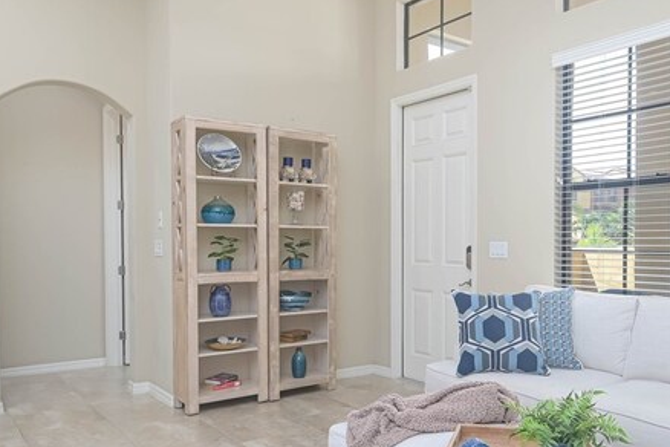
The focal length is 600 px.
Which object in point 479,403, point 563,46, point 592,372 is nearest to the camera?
point 479,403

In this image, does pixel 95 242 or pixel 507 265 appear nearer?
pixel 507 265

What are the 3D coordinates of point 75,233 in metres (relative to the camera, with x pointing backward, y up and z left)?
(-5.66, -0.09, 2.35)

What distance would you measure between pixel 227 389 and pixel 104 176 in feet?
8.45

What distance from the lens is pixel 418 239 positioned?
4910mm

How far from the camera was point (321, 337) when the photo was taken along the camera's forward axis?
4818 millimetres

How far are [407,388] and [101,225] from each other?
10.5ft

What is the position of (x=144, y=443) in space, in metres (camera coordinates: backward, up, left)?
(-3.54, -1.28, 1.10)

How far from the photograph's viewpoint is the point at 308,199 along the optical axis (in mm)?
4945

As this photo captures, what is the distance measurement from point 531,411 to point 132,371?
3659 mm

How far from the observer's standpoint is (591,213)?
11.6ft

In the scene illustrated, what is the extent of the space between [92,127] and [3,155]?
76 cm

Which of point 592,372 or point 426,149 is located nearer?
point 592,372

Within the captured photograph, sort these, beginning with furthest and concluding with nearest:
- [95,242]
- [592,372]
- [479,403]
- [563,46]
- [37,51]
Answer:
[95,242] > [37,51] > [563,46] > [592,372] > [479,403]

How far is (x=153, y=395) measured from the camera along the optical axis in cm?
461

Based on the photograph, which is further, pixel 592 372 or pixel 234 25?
pixel 234 25

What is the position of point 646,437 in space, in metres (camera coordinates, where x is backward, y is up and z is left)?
(-2.26, -0.84, -1.22)

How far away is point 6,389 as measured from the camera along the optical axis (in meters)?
4.89

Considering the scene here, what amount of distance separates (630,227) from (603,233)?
0.57ft

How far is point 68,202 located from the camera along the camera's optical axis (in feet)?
18.5

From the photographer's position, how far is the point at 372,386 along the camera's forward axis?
4.77 meters

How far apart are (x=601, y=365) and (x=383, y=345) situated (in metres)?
2.37

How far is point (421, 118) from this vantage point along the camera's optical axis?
16.0 ft
